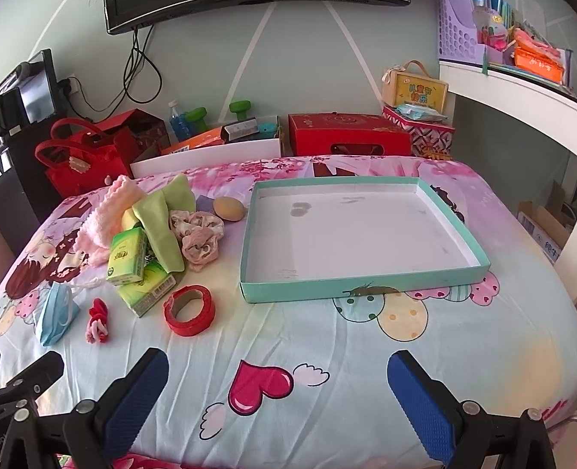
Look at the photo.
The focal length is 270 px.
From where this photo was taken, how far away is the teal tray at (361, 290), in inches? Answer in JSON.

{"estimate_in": 10.1}

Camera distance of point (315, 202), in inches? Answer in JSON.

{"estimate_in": 16.5}

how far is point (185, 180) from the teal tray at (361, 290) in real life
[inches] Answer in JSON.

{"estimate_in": 11.3}

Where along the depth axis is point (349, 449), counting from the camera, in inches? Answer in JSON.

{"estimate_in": 5.7}

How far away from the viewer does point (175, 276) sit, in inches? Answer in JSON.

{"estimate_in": 11.5}

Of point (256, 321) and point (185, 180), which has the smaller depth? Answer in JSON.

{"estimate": "point (256, 321)"}

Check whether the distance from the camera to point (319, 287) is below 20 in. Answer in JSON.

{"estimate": true}

